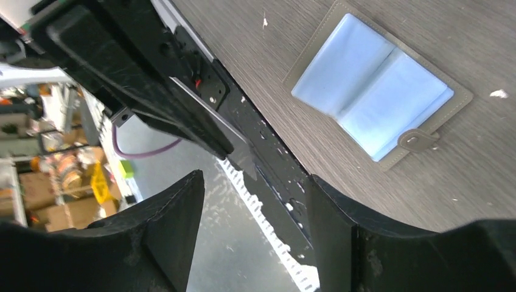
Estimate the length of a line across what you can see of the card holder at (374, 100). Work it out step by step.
Actual size ≈ 10.2 cm
Edges: (345, 130), (406, 46)
Apparent size = √((406 − 345)² + (130 − 46)²) = 104 px
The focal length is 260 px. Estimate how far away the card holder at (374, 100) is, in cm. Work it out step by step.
Depth = focal length × actual size ÷ apparent size = 260 × 10.2 ÷ 104 = 25.5 cm
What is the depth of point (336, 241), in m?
0.09
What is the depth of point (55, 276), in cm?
4.4
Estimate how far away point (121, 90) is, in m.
0.16
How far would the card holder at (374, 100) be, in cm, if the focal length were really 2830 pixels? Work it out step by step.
Depth = focal length × actual size ÷ apparent size = 2830 × 10.2 ÷ 104 = 277.6 cm
